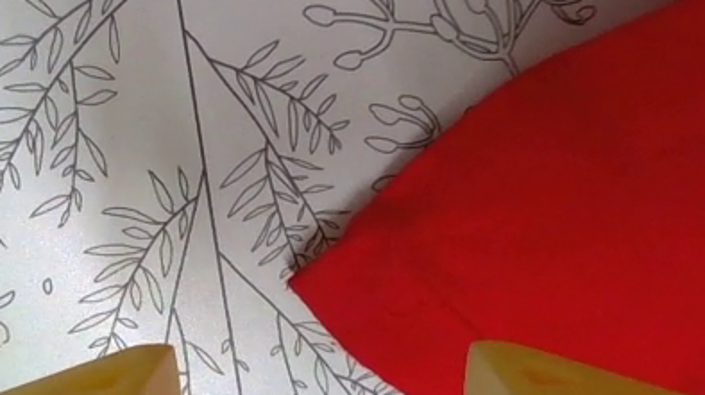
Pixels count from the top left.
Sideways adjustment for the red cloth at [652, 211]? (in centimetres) 6.3 centimeters right
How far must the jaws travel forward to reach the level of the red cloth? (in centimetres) 4.3 centimeters
